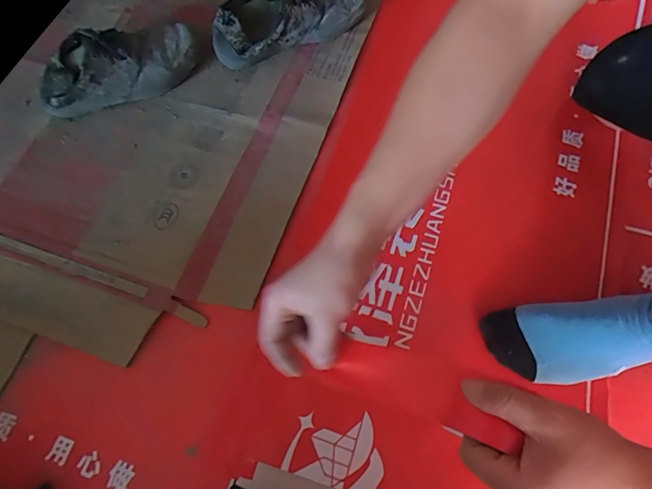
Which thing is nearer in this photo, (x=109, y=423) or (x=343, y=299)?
(x=343, y=299)

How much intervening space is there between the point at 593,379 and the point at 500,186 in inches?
10.38

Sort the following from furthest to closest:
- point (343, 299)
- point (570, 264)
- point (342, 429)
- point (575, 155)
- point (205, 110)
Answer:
point (205, 110) → point (575, 155) → point (570, 264) → point (342, 429) → point (343, 299)

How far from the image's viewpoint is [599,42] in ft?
2.026

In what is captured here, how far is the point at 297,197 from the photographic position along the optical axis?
575 mm

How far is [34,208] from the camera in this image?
0.565m

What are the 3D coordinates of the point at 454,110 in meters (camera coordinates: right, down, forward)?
(0.104, -0.108, 0.322)

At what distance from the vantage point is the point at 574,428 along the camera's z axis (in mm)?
260

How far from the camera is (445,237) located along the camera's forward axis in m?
0.541

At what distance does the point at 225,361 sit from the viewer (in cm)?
50.8

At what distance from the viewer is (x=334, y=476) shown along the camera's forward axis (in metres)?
0.448

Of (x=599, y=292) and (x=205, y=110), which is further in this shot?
(x=205, y=110)

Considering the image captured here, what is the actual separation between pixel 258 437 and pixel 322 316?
8.84 inches

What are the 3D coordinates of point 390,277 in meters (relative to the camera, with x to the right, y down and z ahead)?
(0.085, 0.043, 0.522)

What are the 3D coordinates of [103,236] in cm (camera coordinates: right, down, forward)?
(-31.7, -1.1, 56.9)

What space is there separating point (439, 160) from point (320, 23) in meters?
0.425

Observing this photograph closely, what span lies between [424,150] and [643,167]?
43.3 cm

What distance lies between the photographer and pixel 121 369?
0.500 meters

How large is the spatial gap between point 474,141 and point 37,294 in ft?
1.837

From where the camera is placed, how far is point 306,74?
66.2 centimetres

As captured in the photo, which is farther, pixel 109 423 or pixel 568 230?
pixel 568 230

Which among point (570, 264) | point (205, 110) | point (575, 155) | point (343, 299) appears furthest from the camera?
point (205, 110)

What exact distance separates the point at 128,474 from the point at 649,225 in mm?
721
